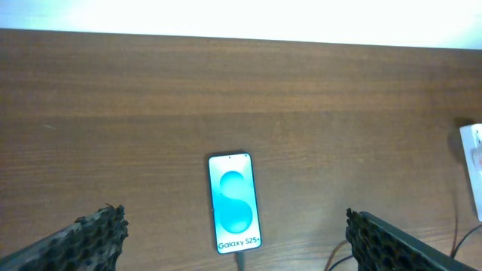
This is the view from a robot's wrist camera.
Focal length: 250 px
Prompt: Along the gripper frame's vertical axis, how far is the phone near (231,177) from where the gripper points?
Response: down 17.2 cm

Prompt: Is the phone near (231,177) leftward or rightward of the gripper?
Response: left

